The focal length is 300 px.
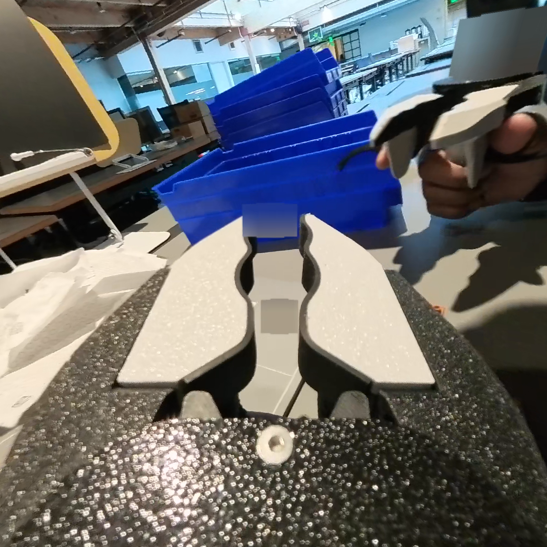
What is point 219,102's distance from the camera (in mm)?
659

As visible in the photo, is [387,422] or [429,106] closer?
[387,422]

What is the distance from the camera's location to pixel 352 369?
0.067 m

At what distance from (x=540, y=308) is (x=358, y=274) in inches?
7.28

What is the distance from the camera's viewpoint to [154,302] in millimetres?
83

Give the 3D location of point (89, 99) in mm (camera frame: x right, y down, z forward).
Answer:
(-311, -297, 477)

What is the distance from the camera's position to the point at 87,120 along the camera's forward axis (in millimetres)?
476

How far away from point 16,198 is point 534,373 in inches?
101.86

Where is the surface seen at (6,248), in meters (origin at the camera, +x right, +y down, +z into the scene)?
(-1.190, -0.124, 1.340)

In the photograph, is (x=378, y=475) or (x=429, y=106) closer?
(x=378, y=475)

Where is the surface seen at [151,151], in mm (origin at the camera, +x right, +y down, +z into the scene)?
(-1017, -1034, 2383)

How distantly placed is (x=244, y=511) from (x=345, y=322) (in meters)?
0.044

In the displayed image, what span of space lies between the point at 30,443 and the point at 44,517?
16mm

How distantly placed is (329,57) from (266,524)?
2.933ft

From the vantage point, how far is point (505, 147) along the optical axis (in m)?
0.204

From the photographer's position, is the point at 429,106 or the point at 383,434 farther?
the point at 429,106

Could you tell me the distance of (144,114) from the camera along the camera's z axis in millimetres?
2664

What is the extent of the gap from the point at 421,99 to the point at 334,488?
267mm

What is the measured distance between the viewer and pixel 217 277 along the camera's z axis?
91 mm

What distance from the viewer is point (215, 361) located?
69 millimetres

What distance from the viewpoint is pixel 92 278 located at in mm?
351
